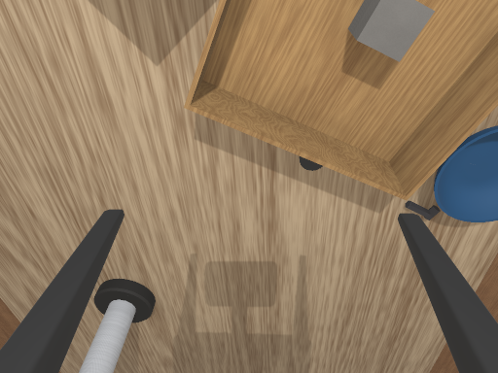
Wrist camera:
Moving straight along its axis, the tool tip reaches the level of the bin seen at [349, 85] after 20.8 centimeters.
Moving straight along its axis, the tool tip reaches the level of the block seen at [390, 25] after 17.1 centimeters.
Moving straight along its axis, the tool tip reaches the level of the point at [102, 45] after 21.9 centimeters.
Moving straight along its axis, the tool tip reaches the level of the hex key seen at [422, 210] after 19.6 centimeters.
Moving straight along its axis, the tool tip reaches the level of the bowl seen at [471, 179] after 20.0 centimeters.
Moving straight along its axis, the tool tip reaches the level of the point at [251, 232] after 20.9 centimeters.
